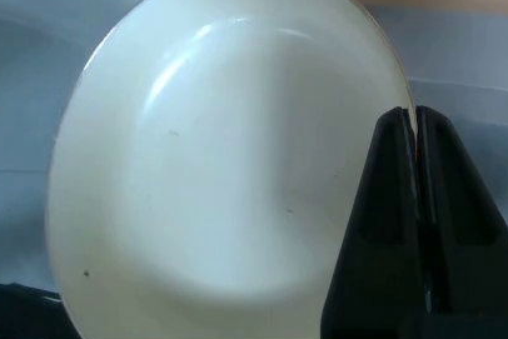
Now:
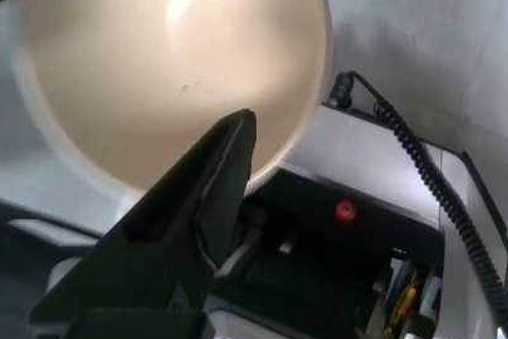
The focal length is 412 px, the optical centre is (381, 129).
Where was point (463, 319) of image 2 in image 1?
out of view
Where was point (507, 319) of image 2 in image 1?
out of view
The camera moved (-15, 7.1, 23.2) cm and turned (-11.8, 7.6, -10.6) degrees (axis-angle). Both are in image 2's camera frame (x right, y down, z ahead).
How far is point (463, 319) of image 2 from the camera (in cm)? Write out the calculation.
In image 1: out of view, so can't triangulate
Depth ≈ 51.7 cm
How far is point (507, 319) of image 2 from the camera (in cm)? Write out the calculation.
In image 1: out of view, so can't triangulate
Depth ≈ 51.3 cm
